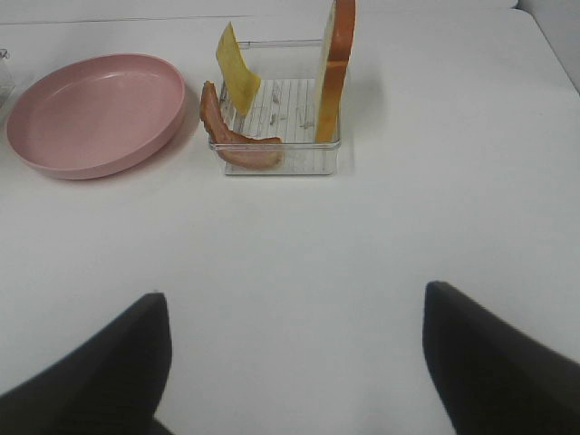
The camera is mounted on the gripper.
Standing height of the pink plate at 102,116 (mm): 26
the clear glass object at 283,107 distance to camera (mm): 549
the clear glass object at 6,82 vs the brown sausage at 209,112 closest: brown sausage
